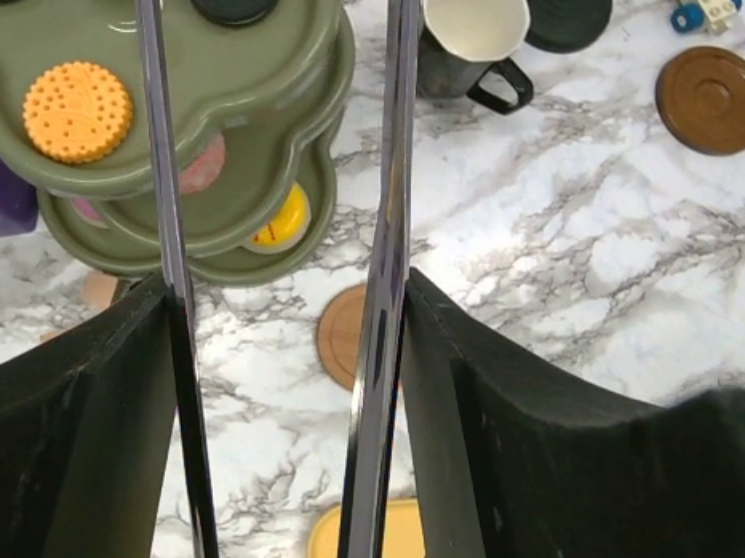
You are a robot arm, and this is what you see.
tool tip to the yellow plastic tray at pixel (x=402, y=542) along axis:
27 mm
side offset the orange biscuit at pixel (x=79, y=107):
Left 103 mm
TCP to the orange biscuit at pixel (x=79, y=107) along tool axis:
134 mm
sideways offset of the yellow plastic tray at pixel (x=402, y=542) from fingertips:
Right 71 mm
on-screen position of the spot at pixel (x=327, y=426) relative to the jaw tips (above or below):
Below
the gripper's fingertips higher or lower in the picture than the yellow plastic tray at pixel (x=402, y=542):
Higher
